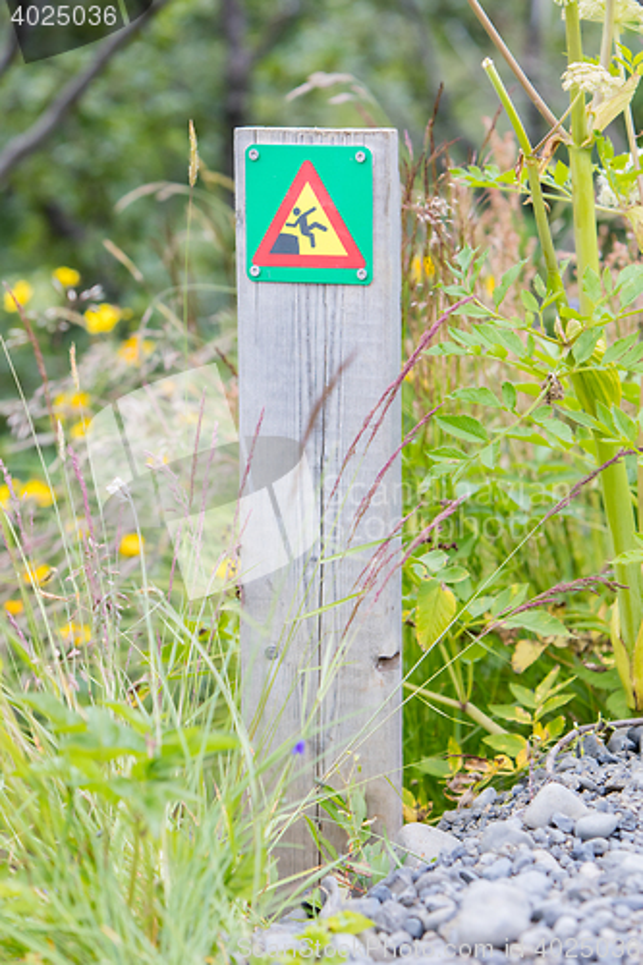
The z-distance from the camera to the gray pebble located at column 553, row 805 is 92.5 cm.
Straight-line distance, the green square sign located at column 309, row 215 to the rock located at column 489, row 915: 53.3 cm.
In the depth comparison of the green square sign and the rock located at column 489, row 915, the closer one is the rock.
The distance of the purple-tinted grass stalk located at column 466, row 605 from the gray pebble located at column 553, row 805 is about 17.2 cm.
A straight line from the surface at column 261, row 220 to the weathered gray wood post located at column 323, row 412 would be 16.0 cm long.
